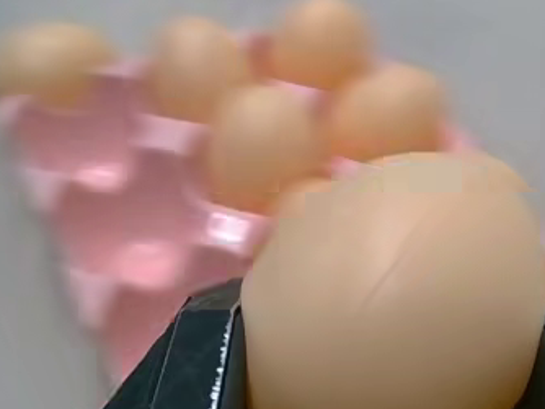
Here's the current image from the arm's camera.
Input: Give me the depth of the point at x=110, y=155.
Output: 22.9 cm, roughly.
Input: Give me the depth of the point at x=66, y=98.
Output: 24.7 cm, roughly.
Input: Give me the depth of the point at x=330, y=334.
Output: 7.0 cm, roughly.
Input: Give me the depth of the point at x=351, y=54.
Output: 25.3 cm, roughly.
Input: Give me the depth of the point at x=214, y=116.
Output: 22.2 cm, roughly.
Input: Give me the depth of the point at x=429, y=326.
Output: 6.8 cm, roughly.
